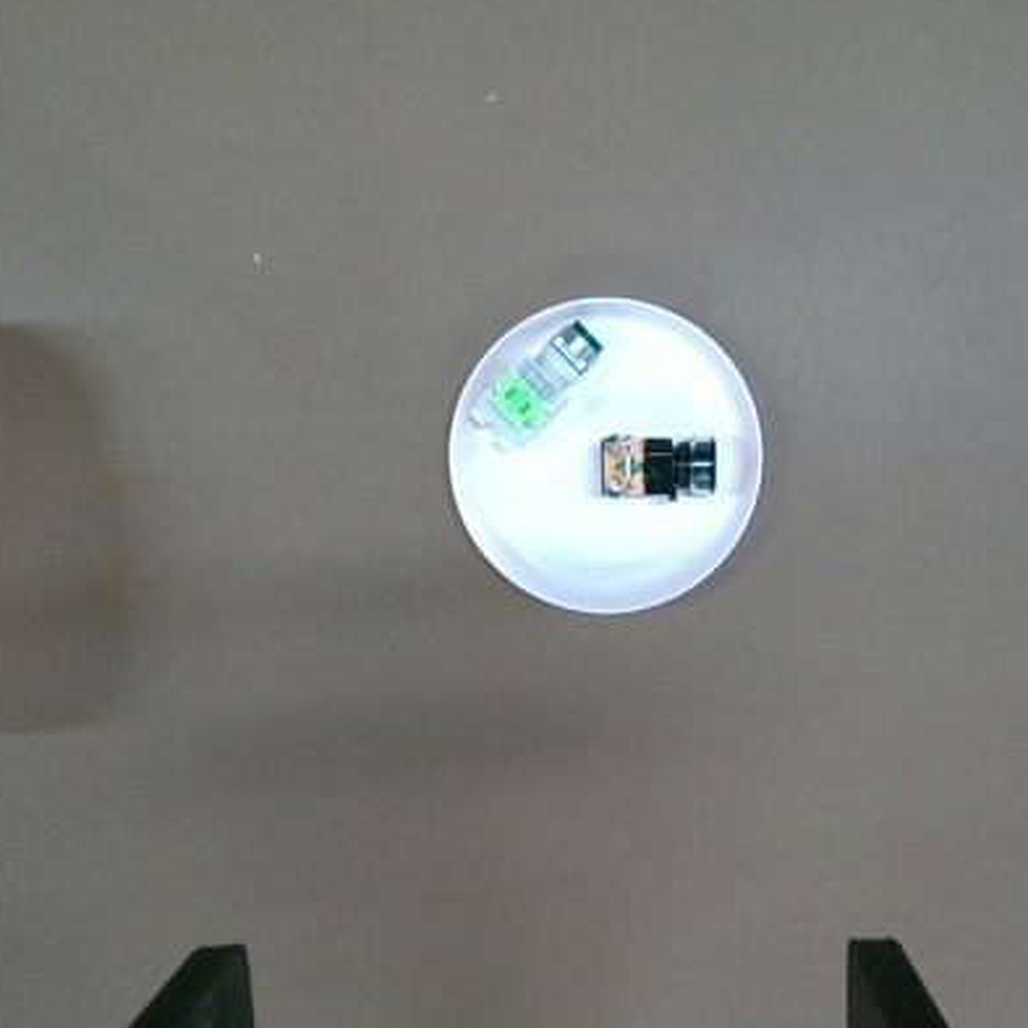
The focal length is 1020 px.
Estimate the plate at 600,555's real width, not how big it looks in the image. Measure in cm. Leave out the unit.
18.4

